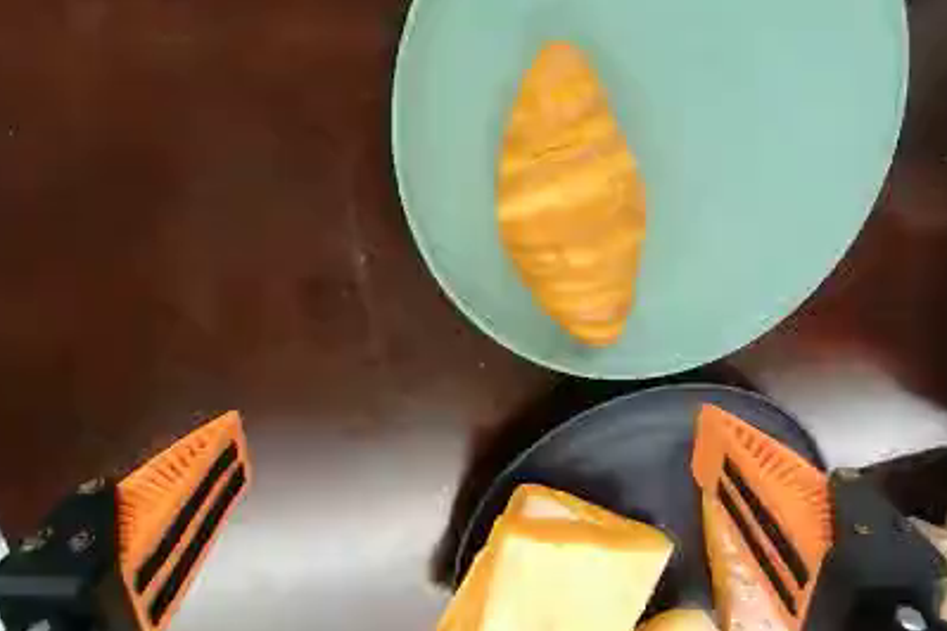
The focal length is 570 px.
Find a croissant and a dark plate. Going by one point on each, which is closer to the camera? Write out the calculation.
Croissant: pixel (573, 193), depth: about 24.4 cm
Dark plate: pixel (658, 440), depth: about 34.6 cm
Compare the depths: 24.4 < 34.6
Closer: croissant
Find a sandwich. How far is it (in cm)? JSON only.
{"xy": [551, 603], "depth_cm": 31.5}
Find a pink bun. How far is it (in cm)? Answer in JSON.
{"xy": [736, 587], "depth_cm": 33.5}
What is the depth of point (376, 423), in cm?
30.7
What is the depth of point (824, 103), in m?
0.284
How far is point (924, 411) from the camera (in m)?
0.381
